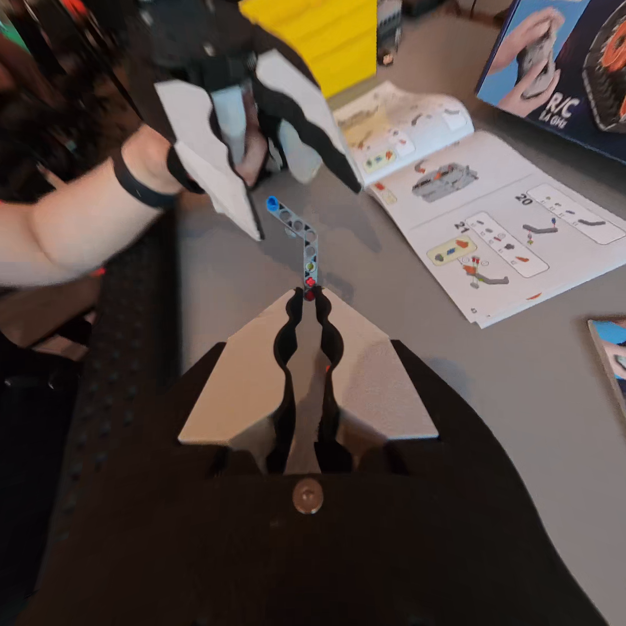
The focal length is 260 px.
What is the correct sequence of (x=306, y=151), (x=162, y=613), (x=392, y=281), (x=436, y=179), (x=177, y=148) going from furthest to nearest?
(x=436, y=179) → (x=392, y=281) → (x=306, y=151) → (x=177, y=148) → (x=162, y=613)

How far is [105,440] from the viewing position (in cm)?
20.0

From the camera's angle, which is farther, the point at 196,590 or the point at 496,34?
the point at 496,34

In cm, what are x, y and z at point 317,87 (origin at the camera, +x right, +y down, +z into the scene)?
(0.3, -13.7, 16.0)

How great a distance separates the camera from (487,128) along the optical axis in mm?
268

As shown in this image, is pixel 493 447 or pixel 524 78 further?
pixel 524 78

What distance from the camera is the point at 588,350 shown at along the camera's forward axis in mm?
156

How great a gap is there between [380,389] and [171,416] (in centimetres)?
5.8

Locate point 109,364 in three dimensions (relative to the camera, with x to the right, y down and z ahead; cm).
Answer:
(-18.4, 4.7, 23.8)

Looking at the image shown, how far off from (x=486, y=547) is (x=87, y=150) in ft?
13.293

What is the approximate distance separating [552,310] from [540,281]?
22 millimetres

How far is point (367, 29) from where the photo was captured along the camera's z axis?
1.141 feet

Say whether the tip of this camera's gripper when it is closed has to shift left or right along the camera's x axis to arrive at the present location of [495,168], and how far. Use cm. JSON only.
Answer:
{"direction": "right", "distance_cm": 16.4}

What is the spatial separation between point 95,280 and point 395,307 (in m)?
0.579

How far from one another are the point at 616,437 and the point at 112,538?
0.698 ft

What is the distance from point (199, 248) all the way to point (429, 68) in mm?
392

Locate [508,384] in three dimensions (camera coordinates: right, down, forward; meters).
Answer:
(0.119, 0.044, 0.160)

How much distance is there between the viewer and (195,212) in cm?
35.9

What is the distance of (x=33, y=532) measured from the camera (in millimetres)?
244

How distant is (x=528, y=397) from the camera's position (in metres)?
0.154

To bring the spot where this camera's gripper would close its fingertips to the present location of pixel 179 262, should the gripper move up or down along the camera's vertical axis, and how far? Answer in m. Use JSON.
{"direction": "up", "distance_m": 0.048}

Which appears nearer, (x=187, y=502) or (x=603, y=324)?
(x=187, y=502)

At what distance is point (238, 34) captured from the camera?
158mm

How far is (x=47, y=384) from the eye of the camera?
28.3 centimetres

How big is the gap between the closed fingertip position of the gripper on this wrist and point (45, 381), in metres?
0.327

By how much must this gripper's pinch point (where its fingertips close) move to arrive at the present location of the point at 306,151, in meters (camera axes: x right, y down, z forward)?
(-0.003, -0.098, 0.027)

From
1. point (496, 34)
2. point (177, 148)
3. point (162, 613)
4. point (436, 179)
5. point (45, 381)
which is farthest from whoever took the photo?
point (496, 34)
